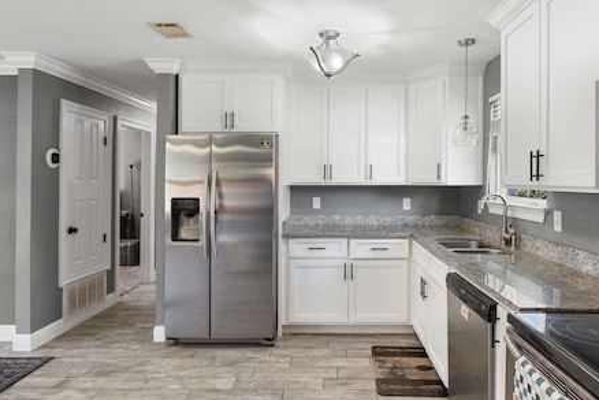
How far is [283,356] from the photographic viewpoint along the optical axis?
11.9 feet

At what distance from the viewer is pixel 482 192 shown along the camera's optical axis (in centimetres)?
395

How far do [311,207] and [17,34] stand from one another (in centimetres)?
275

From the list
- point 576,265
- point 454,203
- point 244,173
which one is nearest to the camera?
point 576,265

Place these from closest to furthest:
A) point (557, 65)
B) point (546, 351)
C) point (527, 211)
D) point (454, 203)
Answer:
point (546, 351) → point (557, 65) → point (527, 211) → point (454, 203)

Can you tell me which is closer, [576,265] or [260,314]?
[576,265]

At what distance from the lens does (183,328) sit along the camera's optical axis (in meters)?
3.90

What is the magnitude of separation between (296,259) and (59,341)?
2.14 meters

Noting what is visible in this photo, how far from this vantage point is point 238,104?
13.3ft

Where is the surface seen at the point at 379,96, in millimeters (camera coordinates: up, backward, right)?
(967, -4345, 756)

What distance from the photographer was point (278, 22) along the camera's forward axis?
300 cm

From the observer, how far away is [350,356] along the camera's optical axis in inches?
141

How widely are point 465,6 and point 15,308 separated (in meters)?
4.12

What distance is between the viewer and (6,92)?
4.18 metres

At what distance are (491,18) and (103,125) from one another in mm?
3907

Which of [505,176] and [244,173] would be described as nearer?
[505,176]

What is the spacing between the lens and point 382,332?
4.14 meters

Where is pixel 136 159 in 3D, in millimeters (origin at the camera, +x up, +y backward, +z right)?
(749, -8883, -3028)

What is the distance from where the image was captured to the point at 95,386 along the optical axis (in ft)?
10.3

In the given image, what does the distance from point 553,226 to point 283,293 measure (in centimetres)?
224

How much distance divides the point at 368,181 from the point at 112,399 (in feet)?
8.78

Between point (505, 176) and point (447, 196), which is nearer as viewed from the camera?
point (505, 176)

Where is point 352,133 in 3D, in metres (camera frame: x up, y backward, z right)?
(0.62, -4.36, 0.50)
